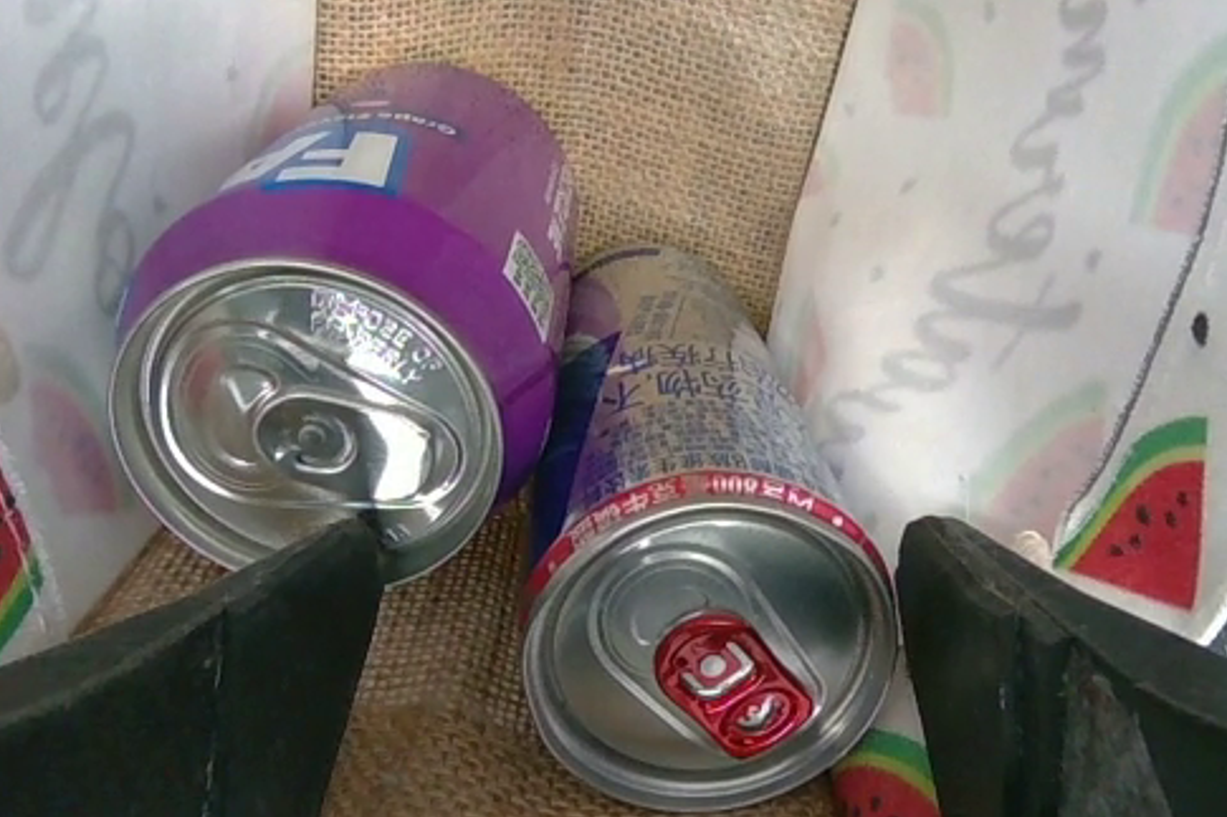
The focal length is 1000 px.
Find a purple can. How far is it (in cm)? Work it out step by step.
Pixel: (340, 330)
Opposite edges: (128, 296), (561, 337)
Size in pixels = √((561 - 128)² + (337 - 296)²) = 435 px
Actual size ≈ 6.0 cm
Distance = focal length × actual size / size in pixels = 1000 × 6.0 / 435 = 13.8 cm
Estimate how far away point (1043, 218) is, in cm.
14.6
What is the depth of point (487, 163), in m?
0.17
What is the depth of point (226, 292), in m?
0.13
